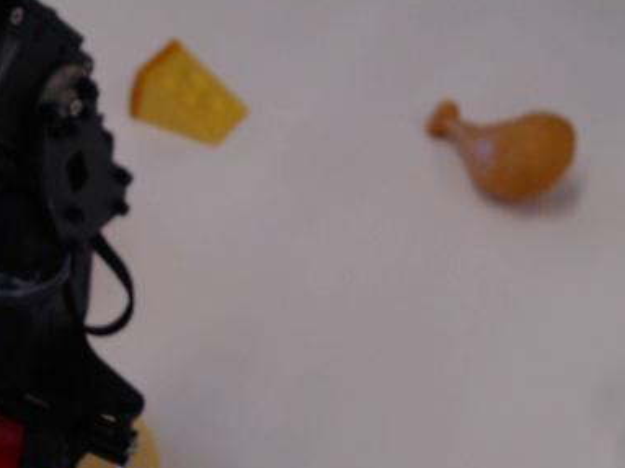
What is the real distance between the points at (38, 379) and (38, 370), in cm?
0.3
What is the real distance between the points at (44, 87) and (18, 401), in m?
0.14
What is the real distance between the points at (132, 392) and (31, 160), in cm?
8.9
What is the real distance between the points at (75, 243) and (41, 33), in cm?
7.6
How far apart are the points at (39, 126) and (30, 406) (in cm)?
12.5
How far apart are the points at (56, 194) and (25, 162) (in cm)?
2.1
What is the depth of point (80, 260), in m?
0.34
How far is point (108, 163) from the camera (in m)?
0.29
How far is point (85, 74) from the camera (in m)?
0.27
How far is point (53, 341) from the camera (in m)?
0.34
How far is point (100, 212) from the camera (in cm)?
30.5
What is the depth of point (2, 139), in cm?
25.0
